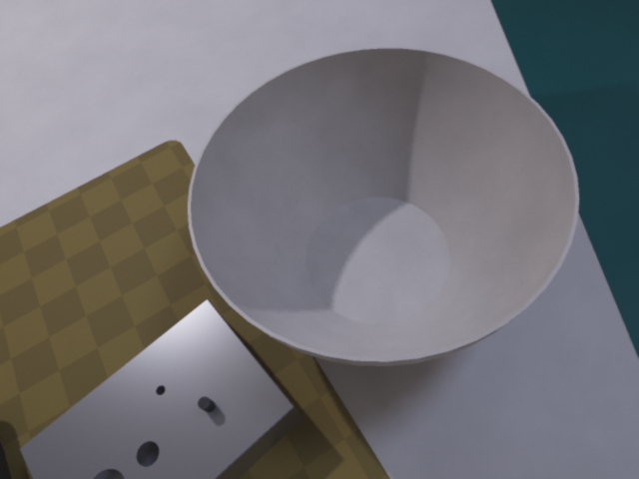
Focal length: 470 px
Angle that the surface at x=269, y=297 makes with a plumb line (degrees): 32
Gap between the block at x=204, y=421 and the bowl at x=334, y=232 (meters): 0.027
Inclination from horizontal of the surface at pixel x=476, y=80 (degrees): 83
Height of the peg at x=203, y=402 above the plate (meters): 0.010
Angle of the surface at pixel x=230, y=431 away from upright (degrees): 90
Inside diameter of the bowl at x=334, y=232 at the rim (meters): 0.207
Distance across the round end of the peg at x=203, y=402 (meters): 0.007
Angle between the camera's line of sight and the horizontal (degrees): 59
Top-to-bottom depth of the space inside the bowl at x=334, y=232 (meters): 0.098
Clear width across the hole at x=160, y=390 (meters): 0.006
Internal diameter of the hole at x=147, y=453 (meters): 0.013
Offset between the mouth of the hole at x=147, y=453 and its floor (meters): 0.017
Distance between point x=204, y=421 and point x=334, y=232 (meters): 0.162
